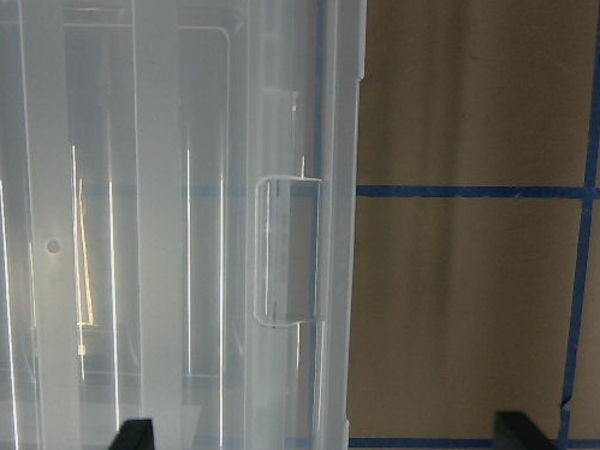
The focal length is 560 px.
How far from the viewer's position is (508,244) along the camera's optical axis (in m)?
0.50

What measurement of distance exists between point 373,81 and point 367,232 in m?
0.13

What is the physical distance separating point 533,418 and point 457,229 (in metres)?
0.20

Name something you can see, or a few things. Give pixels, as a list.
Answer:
- box [132,178]

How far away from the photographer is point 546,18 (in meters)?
0.47

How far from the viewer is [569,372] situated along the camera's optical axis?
522 millimetres

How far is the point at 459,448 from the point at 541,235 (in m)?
0.21

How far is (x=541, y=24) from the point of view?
0.47 meters

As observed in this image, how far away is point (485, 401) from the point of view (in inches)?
20.64

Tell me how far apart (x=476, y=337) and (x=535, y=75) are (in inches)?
9.21

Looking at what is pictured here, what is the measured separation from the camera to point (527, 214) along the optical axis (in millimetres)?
497

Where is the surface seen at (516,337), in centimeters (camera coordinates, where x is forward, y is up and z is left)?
(51.5, -10.2, -19.6)

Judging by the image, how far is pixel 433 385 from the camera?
1.705 feet

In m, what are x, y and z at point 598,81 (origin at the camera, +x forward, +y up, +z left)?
(0.480, 0.121, -0.251)

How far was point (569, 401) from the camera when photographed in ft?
1.73
